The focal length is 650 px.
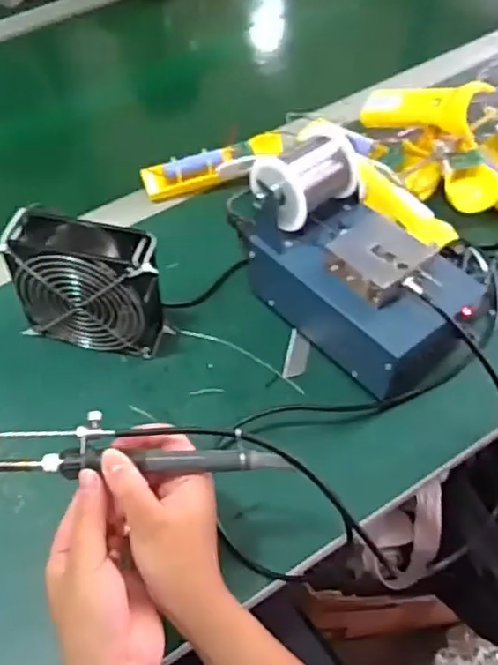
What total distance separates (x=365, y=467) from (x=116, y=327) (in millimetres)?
246

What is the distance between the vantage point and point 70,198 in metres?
1.234

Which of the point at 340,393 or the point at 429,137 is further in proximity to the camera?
the point at 429,137

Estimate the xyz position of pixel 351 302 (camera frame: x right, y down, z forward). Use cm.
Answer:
(8.6, -2.4, 55.8)

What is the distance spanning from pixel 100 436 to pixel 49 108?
88.7 centimetres

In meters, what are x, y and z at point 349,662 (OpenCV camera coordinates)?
(0.165, 0.538, 1.014)

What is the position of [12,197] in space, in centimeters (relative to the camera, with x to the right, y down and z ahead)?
(-43.2, -24.5, 119.0)

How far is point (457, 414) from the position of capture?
53.5 centimetres

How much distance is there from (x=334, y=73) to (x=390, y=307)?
4.617 ft

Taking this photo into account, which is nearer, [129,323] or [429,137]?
[129,323]

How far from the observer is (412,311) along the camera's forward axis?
533 mm

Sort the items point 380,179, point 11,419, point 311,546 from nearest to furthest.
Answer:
point 311,546 < point 11,419 < point 380,179

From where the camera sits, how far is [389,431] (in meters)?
0.553

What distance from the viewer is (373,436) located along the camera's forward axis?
555 mm

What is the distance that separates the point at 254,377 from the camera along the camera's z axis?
584 mm

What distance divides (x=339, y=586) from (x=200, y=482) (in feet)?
1.982

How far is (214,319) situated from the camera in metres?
0.625

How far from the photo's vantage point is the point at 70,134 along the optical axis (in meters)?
1.174

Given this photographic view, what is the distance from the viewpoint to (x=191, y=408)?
562mm

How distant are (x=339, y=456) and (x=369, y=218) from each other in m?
0.214

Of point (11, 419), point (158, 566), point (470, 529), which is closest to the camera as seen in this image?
point (158, 566)

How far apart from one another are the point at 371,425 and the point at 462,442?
7.4cm
